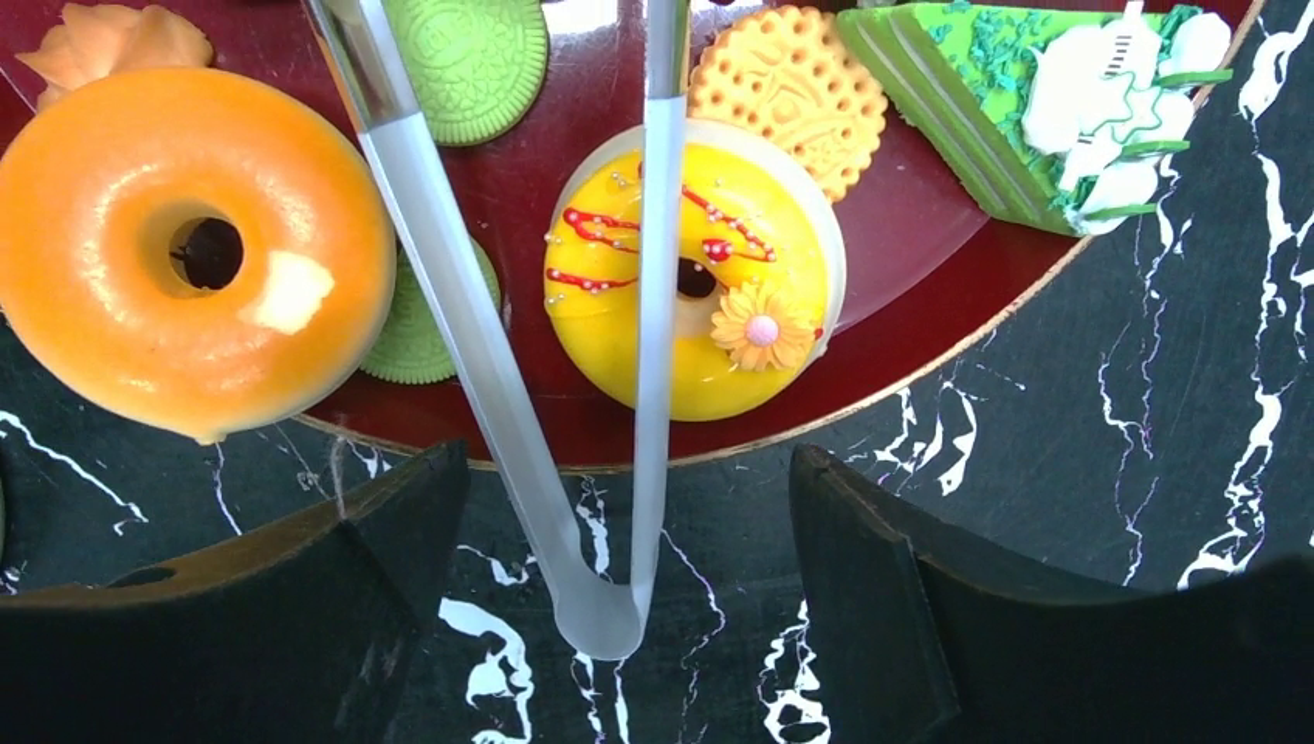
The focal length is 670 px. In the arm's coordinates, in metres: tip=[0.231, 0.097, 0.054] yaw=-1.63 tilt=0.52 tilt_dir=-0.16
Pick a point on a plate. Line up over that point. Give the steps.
Plate: pixel (945, 264)
Where the gripper would land: (620, 405)
Error right in the picture ≈ 0.089 m
Error up in the picture ≈ 0.034 m
Picture right, in the arm's axes = (cos(yaw), sin(yaw)) = (cos(-1.63), sin(-1.63)) = (-0.059, -0.998)
Picture up, in the arm's axes = (-sin(yaw), cos(yaw)) = (0.998, -0.059)
Move = error right × picture right + error up × picture up = 0.089 × (-0.059, -0.998) + 0.034 × (0.998, -0.059) = (0.029, -0.091) m
New position = tip + move = (0.231, 0.097) + (0.029, -0.091) = (0.260, 0.006) m
Distance to move = √(0.029² + (-0.091)²) = 0.096 m
Lined up before moving (within 0.02 m)? 0.096 ≥ 0.02, so no
